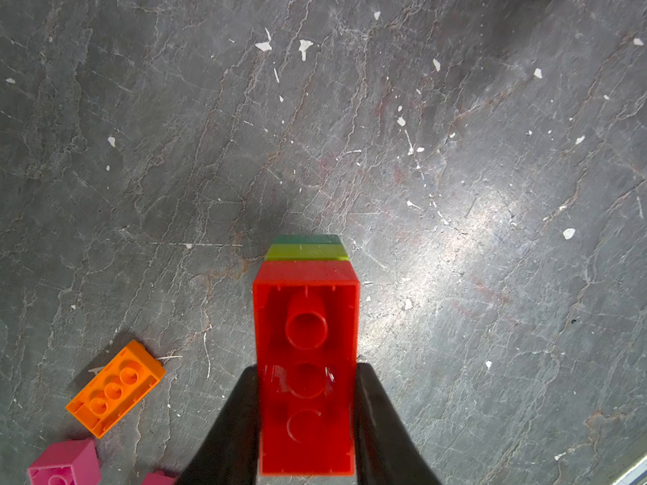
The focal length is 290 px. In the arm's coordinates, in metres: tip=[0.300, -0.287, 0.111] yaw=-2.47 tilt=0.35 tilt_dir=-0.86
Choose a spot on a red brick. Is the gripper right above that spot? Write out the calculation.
Red brick: pixel (306, 315)
Going straight down, the gripper lands at: (307, 385)
Error right in the image ≈ 0.000 m
Error up in the image ≈ 0.028 m
Image right, in the arm's axes = (cos(yaw), sin(yaw)) = (cos(-2.47), sin(-2.47)) = (-0.783, -0.622)
Image up, in the arm's axes = (-sin(yaw), cos(yaw)) = (0.622, -0.783)
Move = error right × image right + error up × image up = 0.000 × (-0.783, -0.622) + 0.028 × (0.622, -0.783) = (0.017, -0.022) m
Target = tip + move = (0.300, -0.287) + (0.017, -0.022) = (0.317, -0.309) m
Length of the move = √(0.017² + (-0.022)²) = 0.028 m
Lined up (within 0.02 m)? 0.028 ≥ 0.02, so no
